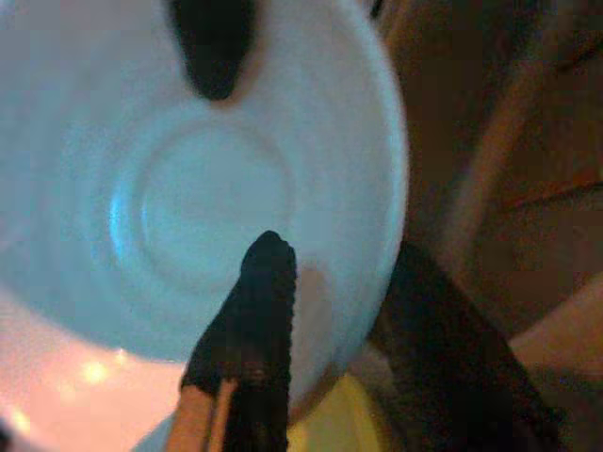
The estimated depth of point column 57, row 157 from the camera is 5.7 in.
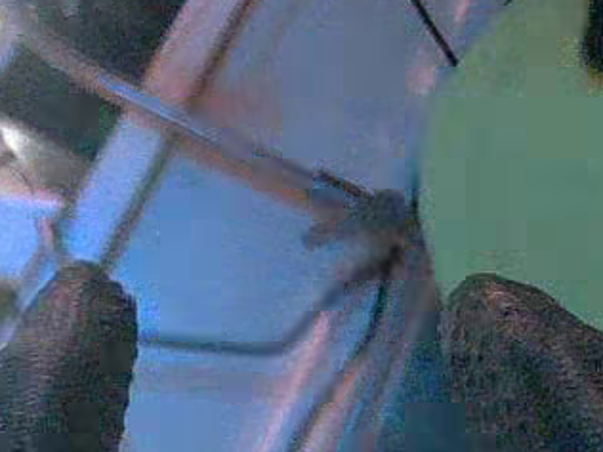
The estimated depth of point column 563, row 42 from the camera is 12.8 in.
